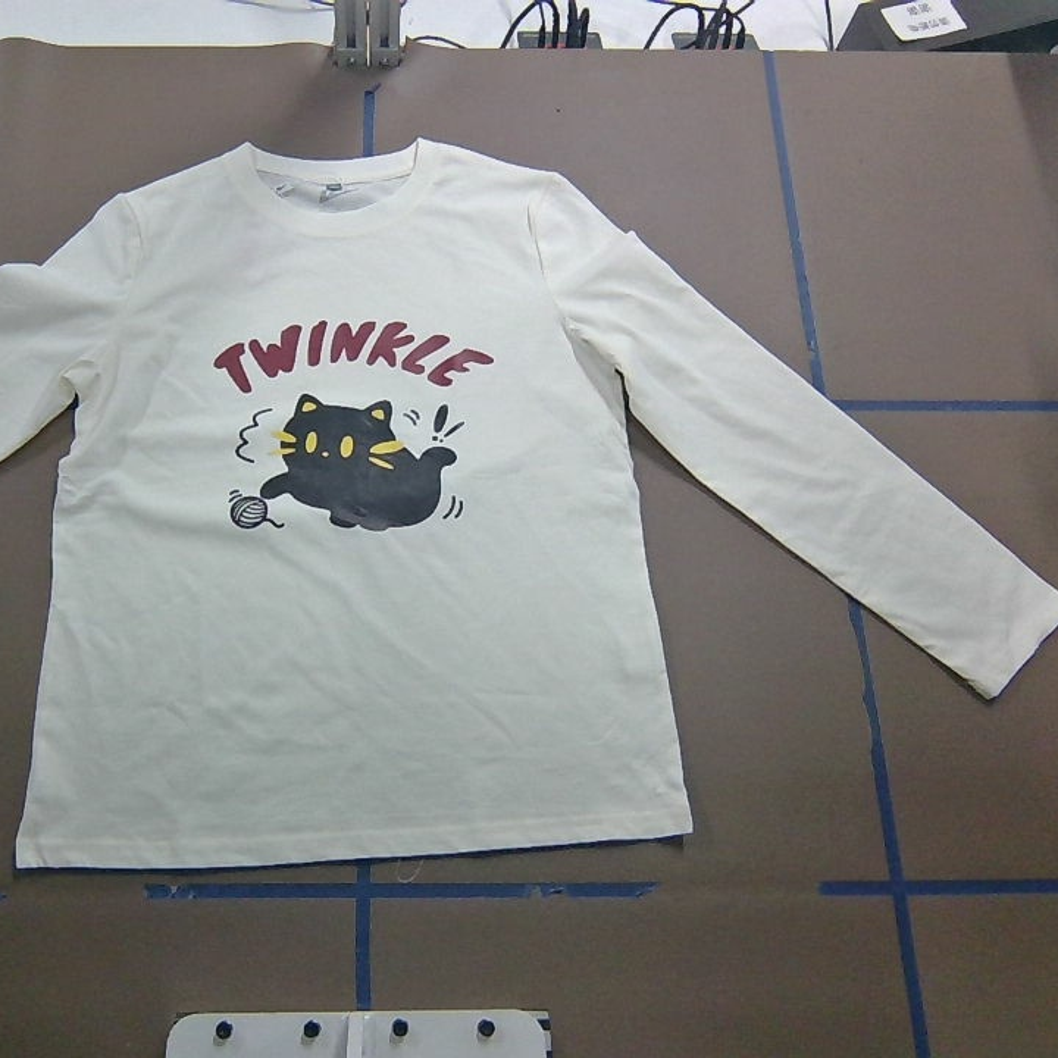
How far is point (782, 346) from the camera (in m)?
0.93
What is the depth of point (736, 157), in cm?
100.0
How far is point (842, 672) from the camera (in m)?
0.82
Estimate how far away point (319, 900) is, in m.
0.76
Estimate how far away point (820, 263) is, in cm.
95.3
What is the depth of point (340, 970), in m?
0.74
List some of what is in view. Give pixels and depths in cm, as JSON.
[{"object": "aluminium frame post", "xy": [368, 34], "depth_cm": 99.3}, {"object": "black power adapter brick", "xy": [1024, 25], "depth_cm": 112.3}]
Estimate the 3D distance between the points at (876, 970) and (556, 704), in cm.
29.2
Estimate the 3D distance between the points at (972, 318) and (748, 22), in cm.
48.3
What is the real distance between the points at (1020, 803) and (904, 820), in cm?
9.3
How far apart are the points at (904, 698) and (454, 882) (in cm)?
38.6
